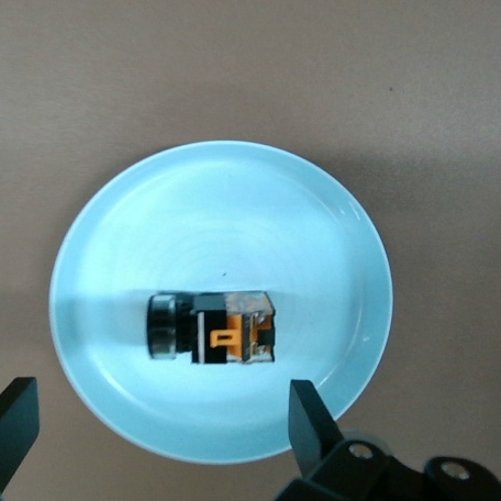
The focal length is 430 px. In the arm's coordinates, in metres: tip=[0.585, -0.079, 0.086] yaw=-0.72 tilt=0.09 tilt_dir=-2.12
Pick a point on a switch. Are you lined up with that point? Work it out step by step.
Switch: pixel (214, 327)
Where the gripper would land: (168, 341)
Error right in the image ≈ 0.023 m
Error up in the image ≈ 0.008 m
Image right, in the arm's axes = (cos(yaw), sin(yaw)) = (cos(-0.72), sin(-0.72)) = (0.752, -0.659)
Image up, in the arm's axes = (-sin(yaw), cos(yaw)) = (0.659, 0.752)
Move = error right · image right + error up · image up = 0.023 · (0.752, -0.659) + 0.008 · (0.659, 0.752) = (0.023, -0.009) m
Target = tip + move = (0.585, -0.079) + (0.023, -0.009) = (0.608, -0.088) m
Distance to move = √(0.023² + (-0.009)²) = 0.025 m
Lined up (within 0.02 m)? 0.025 ≥ 0.02, so no
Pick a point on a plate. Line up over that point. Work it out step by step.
Plate: pixel (220, 193)
Where the gripper would land: (168, 341)
Error right in the image ≈ 0.029 m
Error up in the image ≈ 0.075 m
Image right, in the arm's axes = (cos(yaw), sin(yaw)) = (cos(-0.72), sin(-0.72)) = (0.752, -0.659)
Image up, in the arm's axes = (-sin(yaw), cos(yaw)) = (0.659, 0.752)
Move = error right · image right + error up · image up = 0.029 · (0.752, -0.659) + 0.075 · (0.659, 0.752) = (0.071, 0.037) m
Target = tip + move = (0.585, -0.079) + (0.071, 0.037) = (0.656, -0.042) m
Distance to move = √(0.071² + 0.037²) = 0.080 m
Lined up to begin with (within 0.02 m)? 0.080 ≥ 0.02, so no
